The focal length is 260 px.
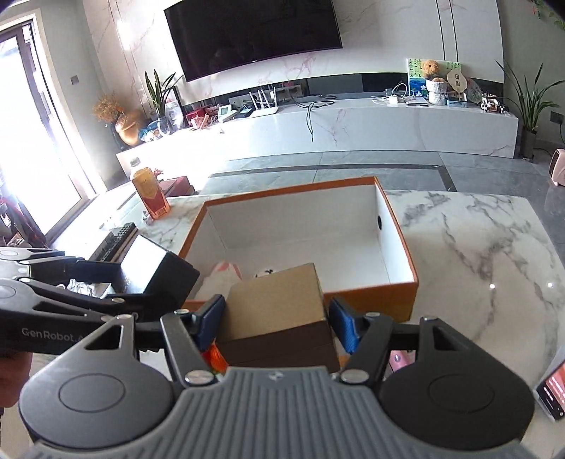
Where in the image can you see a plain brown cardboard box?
(279, 311)

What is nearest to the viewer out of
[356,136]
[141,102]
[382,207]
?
[382,207]

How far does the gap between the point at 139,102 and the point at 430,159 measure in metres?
2.454

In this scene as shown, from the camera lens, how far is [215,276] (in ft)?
1.184

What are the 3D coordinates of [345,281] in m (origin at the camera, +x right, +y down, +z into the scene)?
(0.101, 0.065, 0.389)

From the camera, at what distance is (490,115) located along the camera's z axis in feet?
3.641

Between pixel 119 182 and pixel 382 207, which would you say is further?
pixel 119 182

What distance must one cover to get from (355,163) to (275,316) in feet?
4.966

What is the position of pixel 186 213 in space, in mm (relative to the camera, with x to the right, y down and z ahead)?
(-238, -66, 663)

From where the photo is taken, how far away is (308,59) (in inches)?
58.22

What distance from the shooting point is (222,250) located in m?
0.480

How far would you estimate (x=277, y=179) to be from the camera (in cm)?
152.4

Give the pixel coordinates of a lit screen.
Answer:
[555,391]

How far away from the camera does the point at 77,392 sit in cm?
4.1

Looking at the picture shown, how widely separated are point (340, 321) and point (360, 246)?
347 mm

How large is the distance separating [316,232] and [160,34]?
2200 mm

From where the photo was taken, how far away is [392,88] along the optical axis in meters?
1.495

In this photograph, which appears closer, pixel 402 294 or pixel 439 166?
pixel 402 294

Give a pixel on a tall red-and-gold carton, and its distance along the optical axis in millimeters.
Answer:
(151, 198), 644 millimeters

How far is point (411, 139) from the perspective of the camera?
1.429 metres
